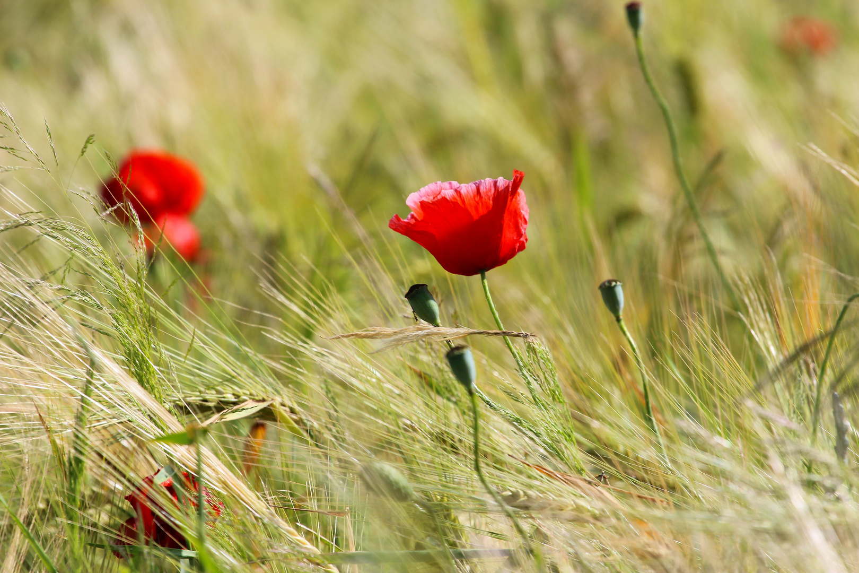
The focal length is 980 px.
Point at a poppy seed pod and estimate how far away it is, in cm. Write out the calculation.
Position in the image: (386, 481)
Edge pixels: (361, 467), (414, 497)
Span in the image = sqrt((414 - 361)^2 + (497 - 467)^2) = 61 px
Actual span ≈ 2.0 cm
Distance = focal length * actual span / span in the image = 980 * 2.0 / 61 = 32.1 cm
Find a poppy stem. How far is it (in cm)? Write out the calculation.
Position in the image: (680, 168)
Edge pixels: (633, 29), (736, 307)
Span in the image = sqrt((736 - 633)^2 + (307 - 29)^2) = 296 px
Actual span ≈ 15.6 cm
Distance = focal length * actual span / span in the image = 980 * 15.6 / 296 = 51.6 cm
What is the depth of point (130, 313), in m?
0.37
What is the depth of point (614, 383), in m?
0.44
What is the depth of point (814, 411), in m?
0.37
